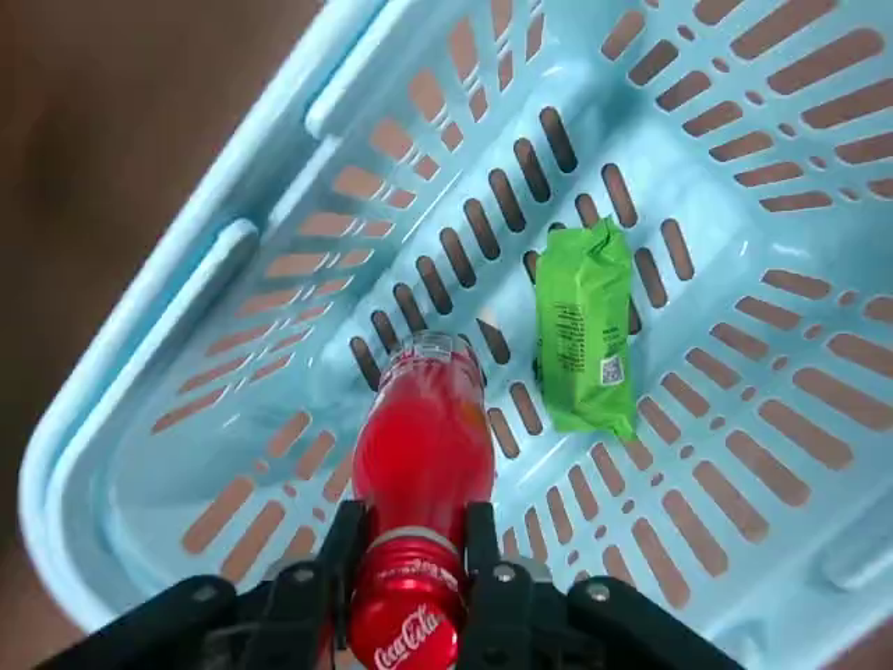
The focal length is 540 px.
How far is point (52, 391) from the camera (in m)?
0.360
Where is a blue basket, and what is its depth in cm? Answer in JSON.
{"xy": [383, 201], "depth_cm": 24.0}
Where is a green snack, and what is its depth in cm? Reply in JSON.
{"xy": [583, 265], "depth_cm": 27.0}
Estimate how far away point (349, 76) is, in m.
0.140
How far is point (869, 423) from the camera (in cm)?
18.8
